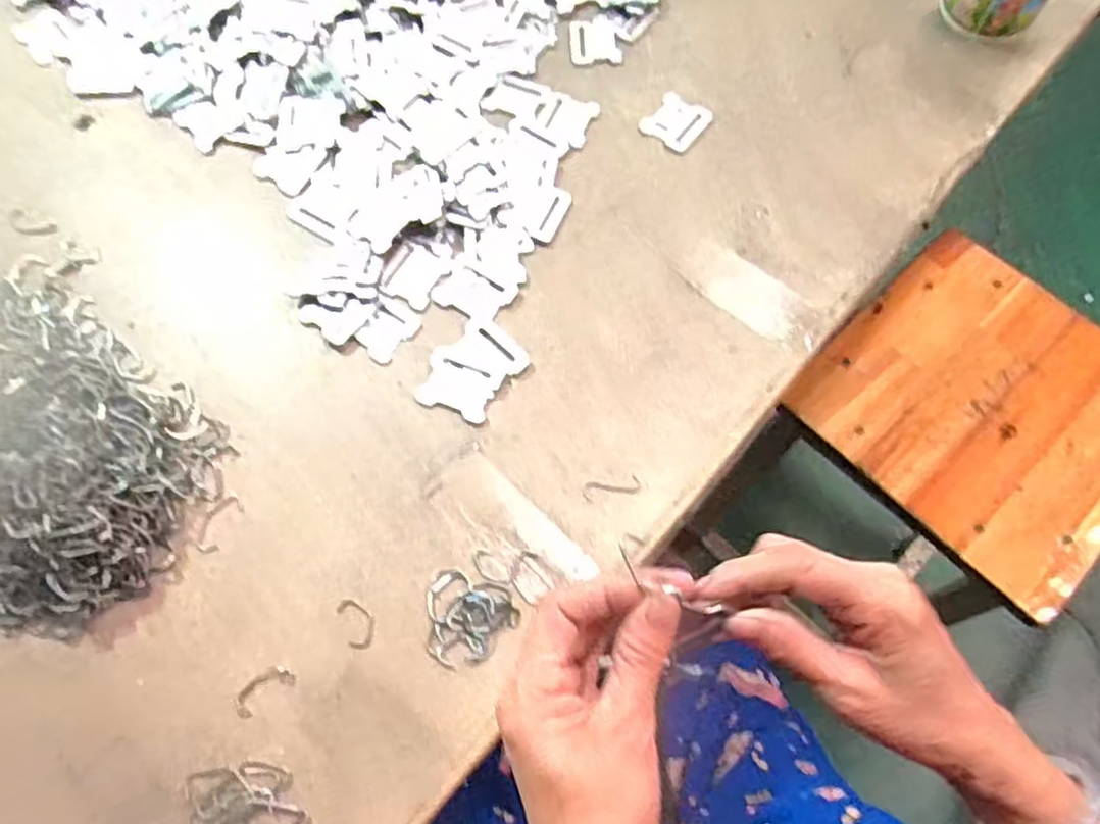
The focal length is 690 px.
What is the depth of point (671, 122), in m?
0.582
